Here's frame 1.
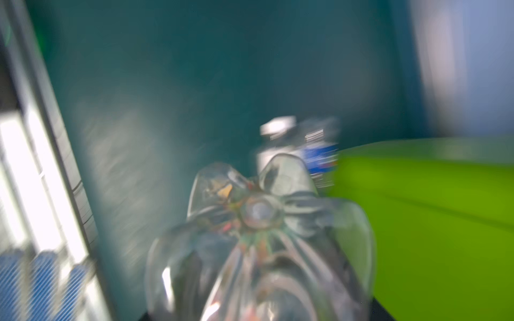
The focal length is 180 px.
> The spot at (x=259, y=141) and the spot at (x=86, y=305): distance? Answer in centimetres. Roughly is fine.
33
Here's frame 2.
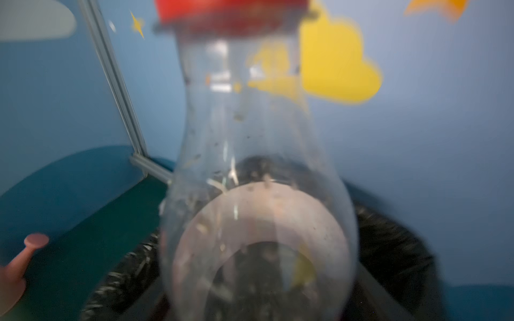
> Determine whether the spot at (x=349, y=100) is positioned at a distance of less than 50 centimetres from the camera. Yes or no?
yes
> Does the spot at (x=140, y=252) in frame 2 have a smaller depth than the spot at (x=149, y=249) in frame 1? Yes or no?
yes
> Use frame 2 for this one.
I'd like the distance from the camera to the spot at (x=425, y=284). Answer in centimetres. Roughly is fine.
22
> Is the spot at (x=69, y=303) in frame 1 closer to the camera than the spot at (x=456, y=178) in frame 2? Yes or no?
yes
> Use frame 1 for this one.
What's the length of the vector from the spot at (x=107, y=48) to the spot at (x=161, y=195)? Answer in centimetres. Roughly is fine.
20
